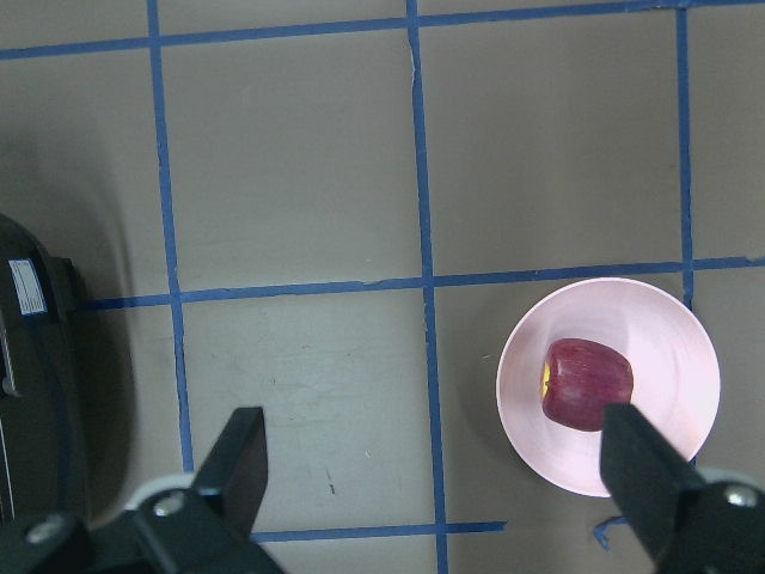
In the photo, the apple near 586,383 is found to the right of the gripper.
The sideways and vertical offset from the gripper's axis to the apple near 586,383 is 5.4 inches to the right and 3.9 inches down.
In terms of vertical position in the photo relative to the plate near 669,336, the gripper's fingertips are further down.
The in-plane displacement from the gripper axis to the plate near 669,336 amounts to 9.3 inches to the right and 3.2 inches down.
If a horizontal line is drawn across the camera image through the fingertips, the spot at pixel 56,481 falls below it.
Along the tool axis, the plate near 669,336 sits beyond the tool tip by 13.7 inches.
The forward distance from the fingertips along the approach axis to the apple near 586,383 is 10.9 inches.
